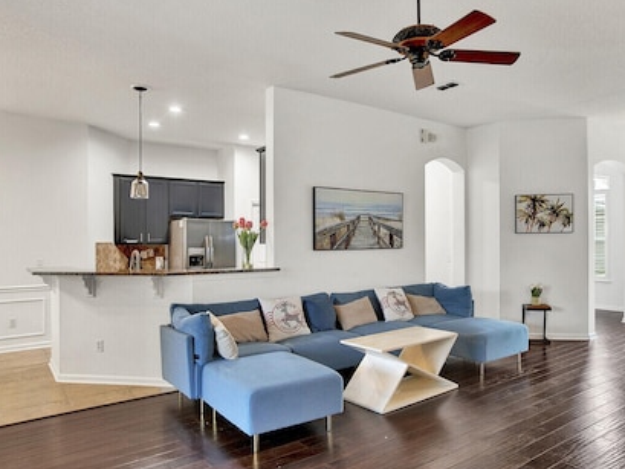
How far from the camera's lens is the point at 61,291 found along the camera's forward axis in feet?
15.8

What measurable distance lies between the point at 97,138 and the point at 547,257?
260 inches

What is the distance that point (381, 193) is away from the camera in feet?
19.6

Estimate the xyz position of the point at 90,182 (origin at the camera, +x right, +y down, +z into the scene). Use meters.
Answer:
(-3.09, -0.72, 7.02)

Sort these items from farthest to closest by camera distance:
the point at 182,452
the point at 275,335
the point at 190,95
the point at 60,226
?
the point at 60,226 → the point at 190,95 → the point at 275,335 → the point at 182,452

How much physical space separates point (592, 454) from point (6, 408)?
449 centimetres

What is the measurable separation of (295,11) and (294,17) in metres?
0.10

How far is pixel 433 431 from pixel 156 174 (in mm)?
6330

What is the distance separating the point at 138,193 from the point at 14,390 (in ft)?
7.13

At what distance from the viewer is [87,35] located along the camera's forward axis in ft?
13.1

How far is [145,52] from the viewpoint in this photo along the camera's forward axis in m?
4.34

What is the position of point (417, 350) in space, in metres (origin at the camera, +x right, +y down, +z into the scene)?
(1.05, 1.15, 4.63)

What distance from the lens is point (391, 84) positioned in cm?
505

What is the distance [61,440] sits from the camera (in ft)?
11.4

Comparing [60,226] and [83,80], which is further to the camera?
[60,226]

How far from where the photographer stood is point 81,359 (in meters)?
4.82

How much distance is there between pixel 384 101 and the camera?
567 centimetres

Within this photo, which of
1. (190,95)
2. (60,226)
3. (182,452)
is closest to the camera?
(182,452)

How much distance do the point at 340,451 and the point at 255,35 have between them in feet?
10.4

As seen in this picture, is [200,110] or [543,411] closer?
[543,411]

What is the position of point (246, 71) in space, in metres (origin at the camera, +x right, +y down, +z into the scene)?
(-0.62, -1.59, 4.76)

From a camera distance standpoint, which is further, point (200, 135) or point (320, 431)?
point (200, 135)

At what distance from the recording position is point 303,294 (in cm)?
533
